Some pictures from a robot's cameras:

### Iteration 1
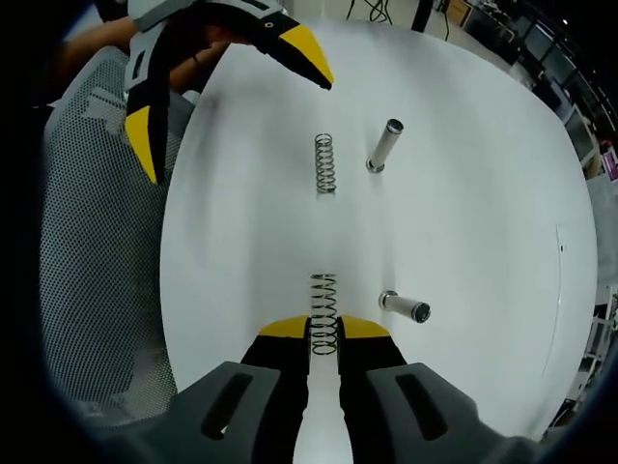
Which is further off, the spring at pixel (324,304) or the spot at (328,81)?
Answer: spring at pixel (324,304)
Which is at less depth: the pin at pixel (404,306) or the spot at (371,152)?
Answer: pin at pixel (404,306)
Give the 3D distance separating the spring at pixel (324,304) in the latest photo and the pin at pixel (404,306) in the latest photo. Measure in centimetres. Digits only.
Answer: 6.2
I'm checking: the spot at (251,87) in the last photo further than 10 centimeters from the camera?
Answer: Yes.

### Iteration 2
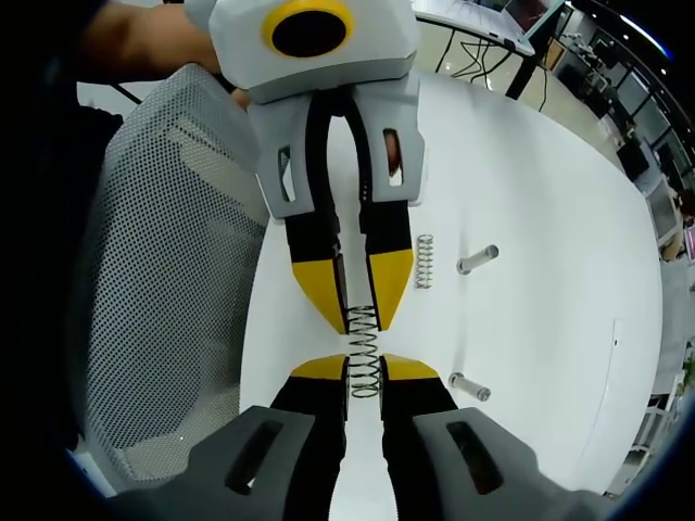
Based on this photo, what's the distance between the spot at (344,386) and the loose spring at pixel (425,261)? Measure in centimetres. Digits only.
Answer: 16.2
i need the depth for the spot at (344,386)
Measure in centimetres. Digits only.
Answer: 8.2
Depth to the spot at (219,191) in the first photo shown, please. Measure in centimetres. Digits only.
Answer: 16.8

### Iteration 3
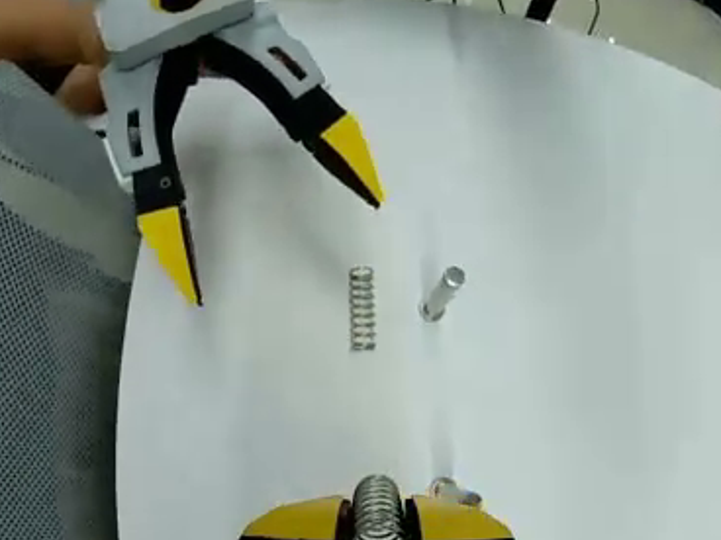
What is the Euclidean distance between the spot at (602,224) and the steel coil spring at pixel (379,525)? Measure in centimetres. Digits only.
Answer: 30.8
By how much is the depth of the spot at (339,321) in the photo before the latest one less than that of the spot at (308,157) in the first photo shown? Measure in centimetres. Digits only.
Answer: 5.9
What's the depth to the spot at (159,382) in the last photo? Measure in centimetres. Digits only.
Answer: 23.9

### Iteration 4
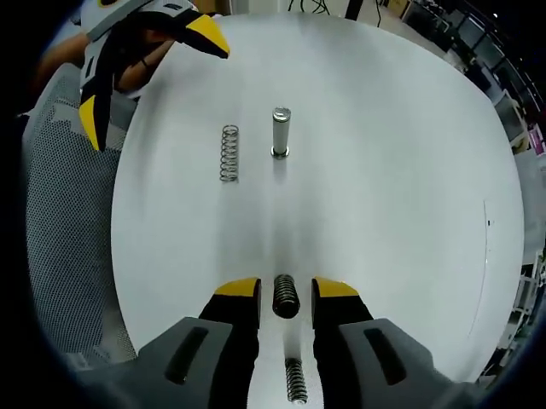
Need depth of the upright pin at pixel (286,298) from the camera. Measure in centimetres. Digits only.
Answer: 9.3

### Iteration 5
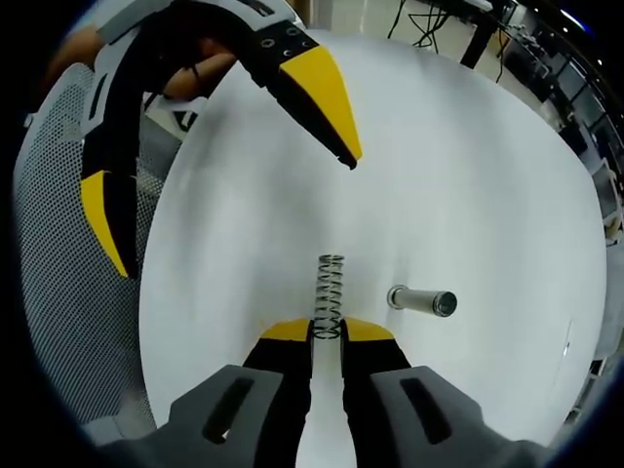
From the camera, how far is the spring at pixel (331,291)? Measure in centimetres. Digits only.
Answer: 12.4
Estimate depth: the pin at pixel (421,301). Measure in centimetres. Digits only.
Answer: 8.4
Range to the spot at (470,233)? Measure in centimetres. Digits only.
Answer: 13.7
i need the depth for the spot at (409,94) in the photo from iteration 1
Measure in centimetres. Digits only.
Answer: 19.7
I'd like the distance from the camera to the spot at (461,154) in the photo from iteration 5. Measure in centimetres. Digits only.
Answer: 15.7
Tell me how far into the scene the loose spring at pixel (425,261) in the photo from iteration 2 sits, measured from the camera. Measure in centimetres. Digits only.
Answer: 21.9
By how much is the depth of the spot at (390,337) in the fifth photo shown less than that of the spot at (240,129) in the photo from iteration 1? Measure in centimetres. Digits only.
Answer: 10.2
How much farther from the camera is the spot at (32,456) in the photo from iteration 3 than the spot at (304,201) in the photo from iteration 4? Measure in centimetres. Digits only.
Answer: 3.2
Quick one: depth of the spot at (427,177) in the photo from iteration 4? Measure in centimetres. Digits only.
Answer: 16.3
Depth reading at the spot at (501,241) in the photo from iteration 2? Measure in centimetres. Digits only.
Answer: 22.8
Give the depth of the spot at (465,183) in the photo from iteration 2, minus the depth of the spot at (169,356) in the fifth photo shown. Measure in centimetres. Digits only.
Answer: 13.8
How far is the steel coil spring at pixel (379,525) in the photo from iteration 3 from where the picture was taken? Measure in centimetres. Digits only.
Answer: 10.1
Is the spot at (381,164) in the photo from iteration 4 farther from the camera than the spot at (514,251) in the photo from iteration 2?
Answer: No.
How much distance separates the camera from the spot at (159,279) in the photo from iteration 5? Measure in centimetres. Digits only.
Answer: 12.6
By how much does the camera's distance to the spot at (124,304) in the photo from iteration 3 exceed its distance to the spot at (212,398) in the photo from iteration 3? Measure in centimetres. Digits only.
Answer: 6.7
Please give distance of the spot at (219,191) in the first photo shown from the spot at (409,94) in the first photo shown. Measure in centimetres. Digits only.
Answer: 24.7
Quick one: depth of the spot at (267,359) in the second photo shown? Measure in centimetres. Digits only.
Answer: 19.2
